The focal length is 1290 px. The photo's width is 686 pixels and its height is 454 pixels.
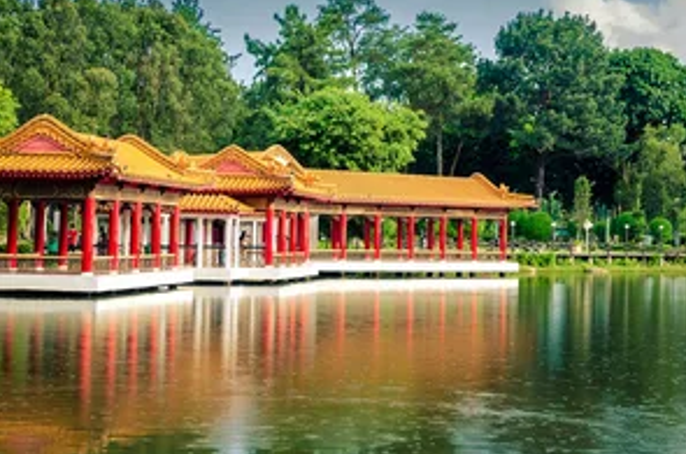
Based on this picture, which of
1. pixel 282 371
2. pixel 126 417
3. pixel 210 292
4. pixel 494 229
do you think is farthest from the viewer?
pixel 494 229

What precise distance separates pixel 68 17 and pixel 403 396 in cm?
5172

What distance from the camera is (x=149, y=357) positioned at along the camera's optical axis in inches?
917

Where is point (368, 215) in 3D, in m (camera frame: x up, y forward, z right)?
(0.52, 57.39, 1.14)

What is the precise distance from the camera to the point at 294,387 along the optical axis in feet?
64.2

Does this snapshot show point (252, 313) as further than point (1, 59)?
No

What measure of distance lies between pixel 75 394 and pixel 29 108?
4762 cm

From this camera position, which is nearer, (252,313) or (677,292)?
(252,313)

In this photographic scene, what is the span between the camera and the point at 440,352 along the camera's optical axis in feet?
83.9

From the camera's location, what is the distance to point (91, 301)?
36379 mm

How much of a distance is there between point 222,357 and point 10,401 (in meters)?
6.21

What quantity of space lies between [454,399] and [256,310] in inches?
682

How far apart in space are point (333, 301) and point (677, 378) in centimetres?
2069

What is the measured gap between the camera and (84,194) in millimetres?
37761

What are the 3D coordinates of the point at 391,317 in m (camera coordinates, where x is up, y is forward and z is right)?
(-2.44, 35.15, 1.33)

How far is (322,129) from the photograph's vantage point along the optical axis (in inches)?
2671

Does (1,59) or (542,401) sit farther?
(1,59)

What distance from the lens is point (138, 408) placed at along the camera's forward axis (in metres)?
17.2

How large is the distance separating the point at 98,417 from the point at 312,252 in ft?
127

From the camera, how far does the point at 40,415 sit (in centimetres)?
1664

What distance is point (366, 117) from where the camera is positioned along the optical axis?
6780cm

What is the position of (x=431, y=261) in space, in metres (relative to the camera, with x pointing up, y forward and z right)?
(-1.54, 57.16, 3.91)

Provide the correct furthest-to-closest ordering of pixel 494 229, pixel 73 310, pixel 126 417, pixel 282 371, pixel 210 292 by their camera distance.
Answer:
pixel 494 229, pixel 210 292, pixel 73 310, pixel 282 371, pixel 126 417
